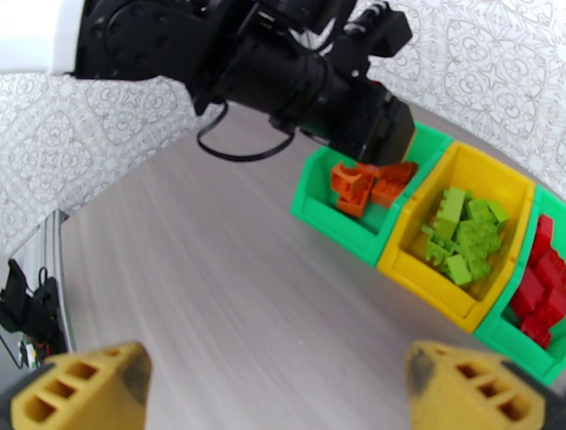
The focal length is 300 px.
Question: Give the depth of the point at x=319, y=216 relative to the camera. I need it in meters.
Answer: I'd estimate 0.32 meters.

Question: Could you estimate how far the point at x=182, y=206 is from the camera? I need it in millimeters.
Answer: It's about 432 millimeters away.

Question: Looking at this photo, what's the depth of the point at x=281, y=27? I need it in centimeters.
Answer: Depth: 15 centimeters.

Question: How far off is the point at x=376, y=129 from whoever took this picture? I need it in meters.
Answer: Estimated at 0.20 meters.

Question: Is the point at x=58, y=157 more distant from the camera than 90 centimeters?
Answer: No

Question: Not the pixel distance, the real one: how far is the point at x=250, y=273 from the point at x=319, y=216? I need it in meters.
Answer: My estimate is 0.10 meters.

